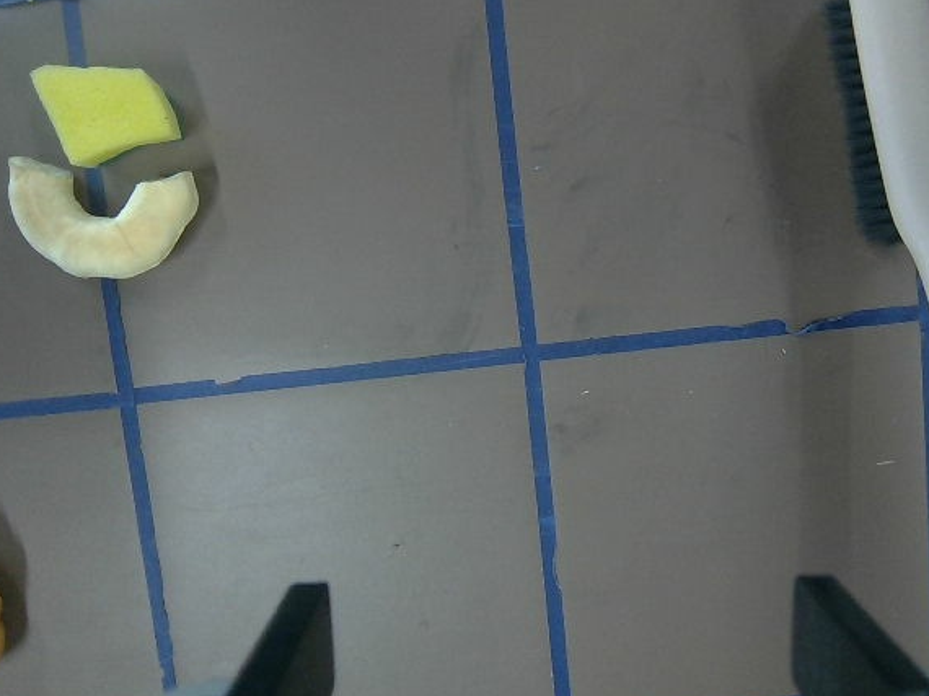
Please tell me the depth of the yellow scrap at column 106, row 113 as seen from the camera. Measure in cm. 41.5 cm
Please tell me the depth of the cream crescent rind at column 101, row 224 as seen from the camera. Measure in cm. 42.4 cm
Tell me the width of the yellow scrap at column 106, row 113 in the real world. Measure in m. 0.062 m
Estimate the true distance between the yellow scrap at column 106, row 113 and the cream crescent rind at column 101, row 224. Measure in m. 0.061 m
